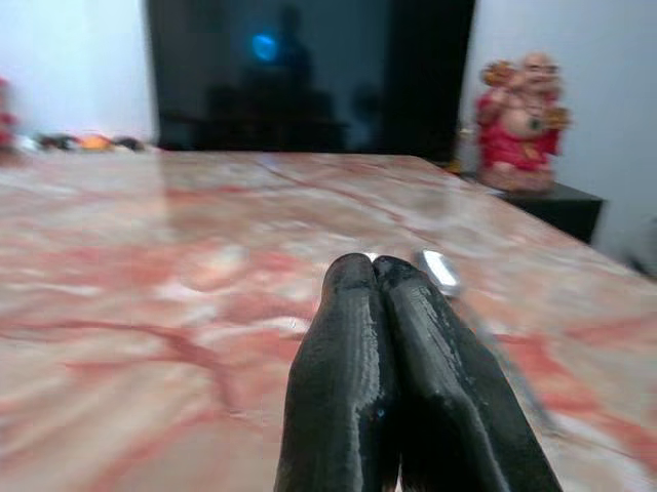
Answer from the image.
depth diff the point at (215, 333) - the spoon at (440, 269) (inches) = -2.8
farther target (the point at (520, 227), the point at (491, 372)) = point at (520, 227)
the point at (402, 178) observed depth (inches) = 29.2
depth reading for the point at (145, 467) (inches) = 7.0
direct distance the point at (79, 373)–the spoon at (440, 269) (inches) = 10.4
